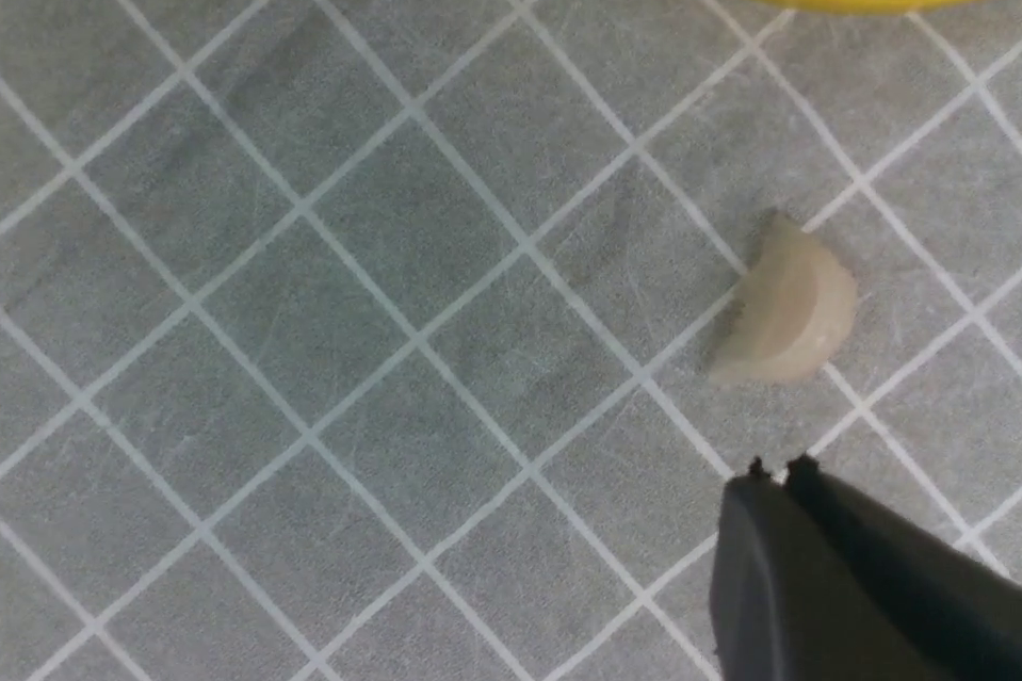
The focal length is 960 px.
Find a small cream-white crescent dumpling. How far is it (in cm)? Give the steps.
Position in the image: (789, 303)
Edges: (761, 382), (821, 242)
Size in pixels = √((821 - 761)² + (382 - 242)²) = 152 px
Real size ≈ 4.0 cm
Distance = focal length × real size / size in pixels = 960 × 4.0 / 152 = 25.3 cm
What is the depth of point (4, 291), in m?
0.263
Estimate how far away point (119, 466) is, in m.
0.266
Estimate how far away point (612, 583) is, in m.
0.270
